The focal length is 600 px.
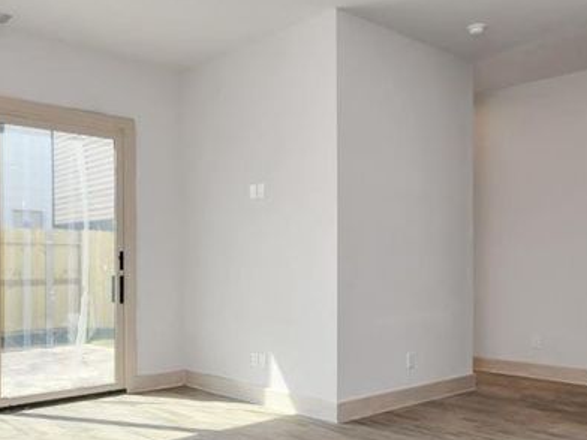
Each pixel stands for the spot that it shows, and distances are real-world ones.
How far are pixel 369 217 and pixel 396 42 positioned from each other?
148 centimetres

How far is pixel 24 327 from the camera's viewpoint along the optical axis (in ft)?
14.9

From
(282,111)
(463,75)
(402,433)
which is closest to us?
(402,433)

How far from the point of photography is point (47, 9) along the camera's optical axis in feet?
14.0

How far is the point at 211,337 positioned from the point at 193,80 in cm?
243

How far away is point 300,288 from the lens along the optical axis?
469 cm

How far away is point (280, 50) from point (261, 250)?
1.62 m

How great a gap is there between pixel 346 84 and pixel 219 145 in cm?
134

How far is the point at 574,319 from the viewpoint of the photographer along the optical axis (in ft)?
20.9

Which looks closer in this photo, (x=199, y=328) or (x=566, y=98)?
(x=199, y=328)

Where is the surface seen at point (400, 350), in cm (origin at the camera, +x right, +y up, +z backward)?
(84, -108, -497)

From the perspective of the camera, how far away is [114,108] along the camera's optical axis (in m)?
5.28

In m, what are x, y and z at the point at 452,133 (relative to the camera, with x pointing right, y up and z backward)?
(1.38, 0.74, -5.75)

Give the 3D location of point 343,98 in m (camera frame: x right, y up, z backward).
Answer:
(0.33, 0.88, -4.63)

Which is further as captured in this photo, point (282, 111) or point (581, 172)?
point (581, 172)

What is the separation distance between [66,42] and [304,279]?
9.13 feet

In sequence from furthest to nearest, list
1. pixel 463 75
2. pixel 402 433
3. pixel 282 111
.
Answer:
pixel 463 75 > pixel 282 111 > pixel 402 433

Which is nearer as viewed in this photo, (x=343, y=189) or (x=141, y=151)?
(x=343, y=189)

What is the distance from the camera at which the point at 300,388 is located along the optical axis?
4593 mm

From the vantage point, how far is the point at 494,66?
619 centimetres

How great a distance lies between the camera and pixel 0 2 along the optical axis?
13.4 feet

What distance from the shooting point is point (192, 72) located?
5.79 metres

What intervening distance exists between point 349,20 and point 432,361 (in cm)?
286
